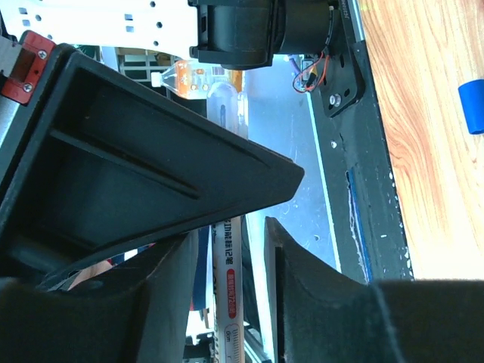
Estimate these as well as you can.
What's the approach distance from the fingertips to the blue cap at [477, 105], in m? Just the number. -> 0.079
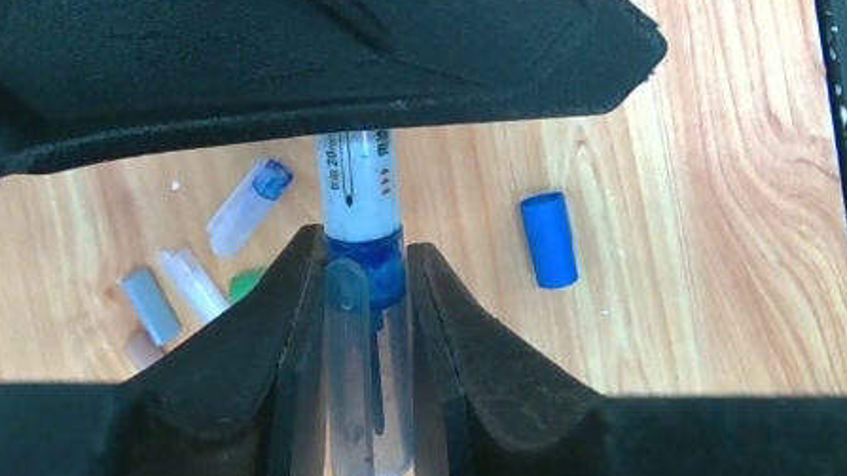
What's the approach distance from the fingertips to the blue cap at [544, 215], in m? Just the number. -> 0.083
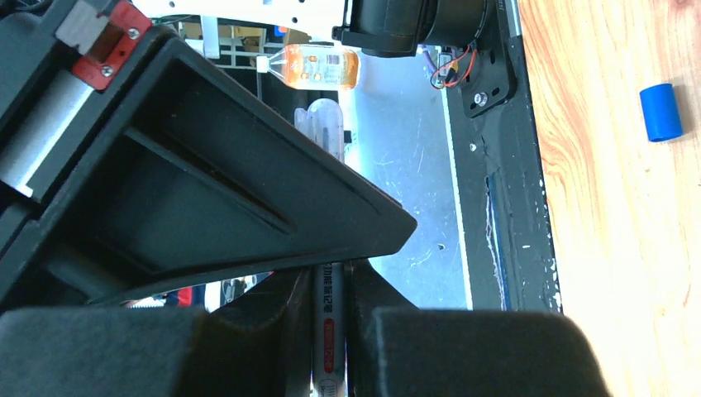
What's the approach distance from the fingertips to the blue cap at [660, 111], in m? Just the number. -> 0.088
